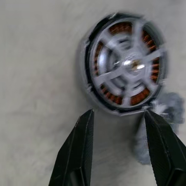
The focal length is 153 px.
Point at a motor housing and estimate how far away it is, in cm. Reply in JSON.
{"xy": [97, 99], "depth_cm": 13.9}
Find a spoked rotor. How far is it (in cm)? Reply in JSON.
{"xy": [126, 66], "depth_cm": 13.8}
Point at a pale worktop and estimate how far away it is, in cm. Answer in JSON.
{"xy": [26, 77], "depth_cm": 12.3}
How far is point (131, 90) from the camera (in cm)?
14.3
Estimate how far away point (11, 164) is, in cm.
12.2
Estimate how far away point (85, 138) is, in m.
0.07
